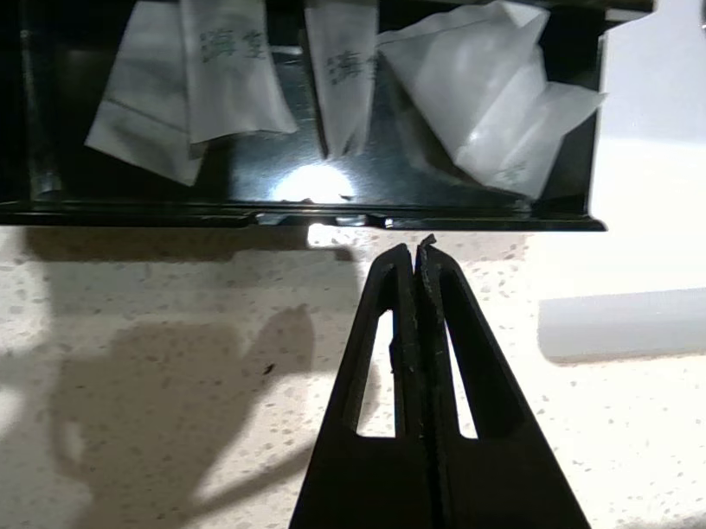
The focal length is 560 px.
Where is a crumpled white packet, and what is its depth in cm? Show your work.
Position in the image: (501, 105)
Edge pixels: (450, 12), (551, 165)
Size in pixels = √((551 − 450)² + (165 − 12)²) = 183 px
True size ≈ 6.7 cm
Depth = focal length × true size / size in pixels = 560 × 6.7 / 183 = 20.5 cm
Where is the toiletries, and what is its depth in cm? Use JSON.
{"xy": [228, 60], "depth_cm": 18.3}
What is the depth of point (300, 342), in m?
0.245
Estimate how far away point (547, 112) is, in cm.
20.4
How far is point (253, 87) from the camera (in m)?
0.186
